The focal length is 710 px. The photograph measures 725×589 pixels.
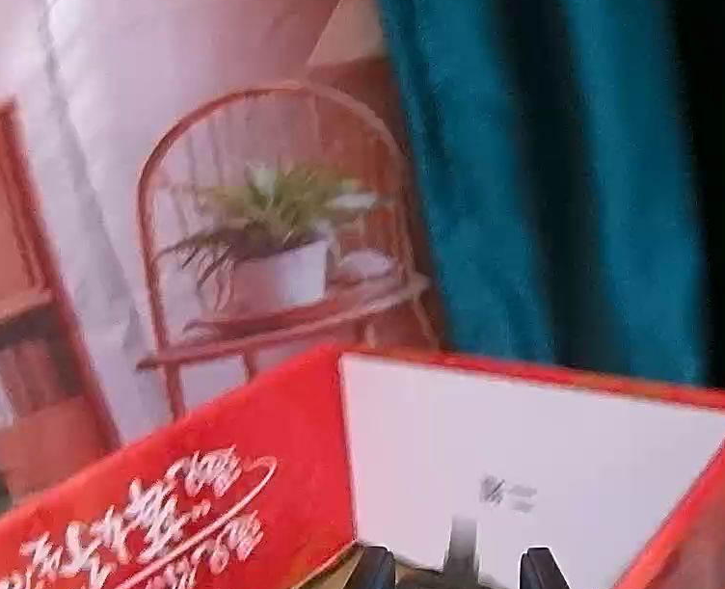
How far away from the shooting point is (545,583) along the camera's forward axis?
108 mm

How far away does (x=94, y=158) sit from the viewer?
39.05 inches

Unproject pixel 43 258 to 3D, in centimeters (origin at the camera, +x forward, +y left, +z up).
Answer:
(99.0, 46.9, 6.4)

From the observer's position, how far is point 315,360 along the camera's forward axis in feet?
1.221

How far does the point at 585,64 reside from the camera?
45.8cm

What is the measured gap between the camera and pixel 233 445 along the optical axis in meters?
0.341

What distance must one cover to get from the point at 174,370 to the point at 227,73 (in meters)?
0.451

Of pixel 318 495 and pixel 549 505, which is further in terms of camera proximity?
pixel 318 495

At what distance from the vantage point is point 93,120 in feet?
3.222

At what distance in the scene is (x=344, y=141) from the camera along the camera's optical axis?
1.089 m

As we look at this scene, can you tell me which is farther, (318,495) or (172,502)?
(318,495)

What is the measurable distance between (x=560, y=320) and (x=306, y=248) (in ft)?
1.925

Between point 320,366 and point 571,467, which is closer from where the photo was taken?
point 571,467

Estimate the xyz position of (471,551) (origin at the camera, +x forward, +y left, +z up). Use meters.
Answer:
(0.331, -0.052, -0.124)

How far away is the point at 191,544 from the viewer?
12.75 inches

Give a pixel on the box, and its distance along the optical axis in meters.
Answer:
(153, 523), 0.310 meters

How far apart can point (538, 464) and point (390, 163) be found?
0.865 meters

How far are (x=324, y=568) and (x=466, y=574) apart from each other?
0.088 meters
